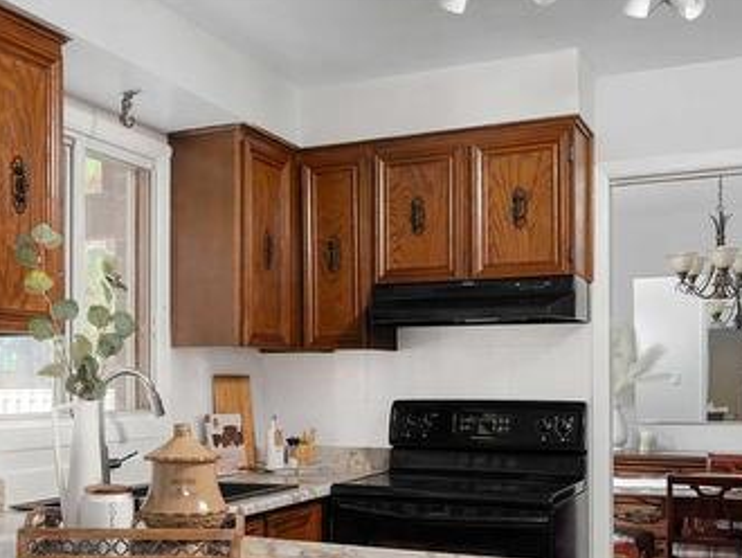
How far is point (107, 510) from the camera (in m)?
1.803
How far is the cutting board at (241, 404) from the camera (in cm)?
382.3
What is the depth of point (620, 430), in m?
6.559
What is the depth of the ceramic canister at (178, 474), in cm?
180.5
